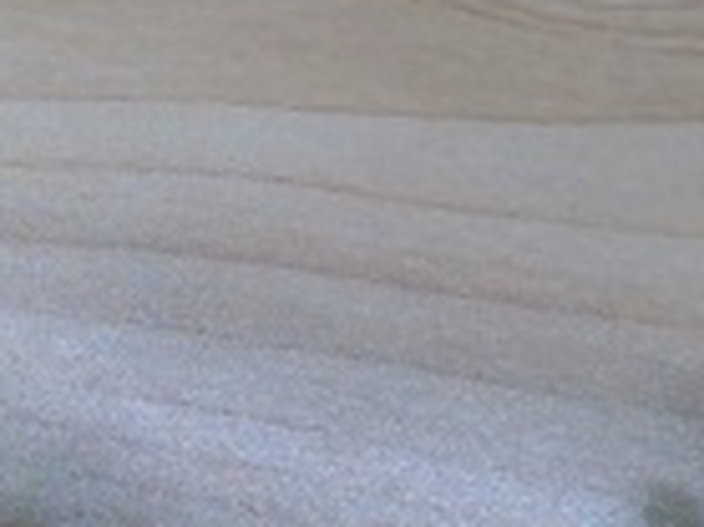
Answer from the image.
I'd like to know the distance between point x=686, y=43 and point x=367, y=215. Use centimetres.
4.8 centimetres
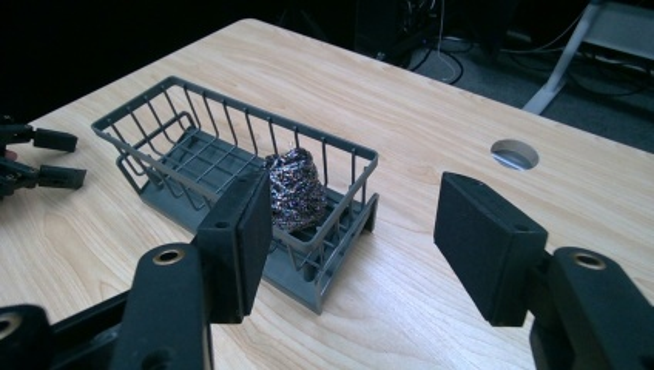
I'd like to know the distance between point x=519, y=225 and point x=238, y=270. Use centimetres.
6.2 centimetres
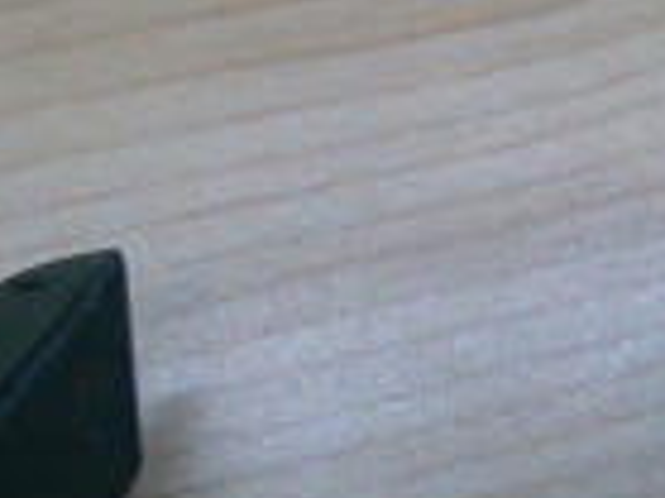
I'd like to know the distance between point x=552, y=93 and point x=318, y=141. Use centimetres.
3.0 centimetres
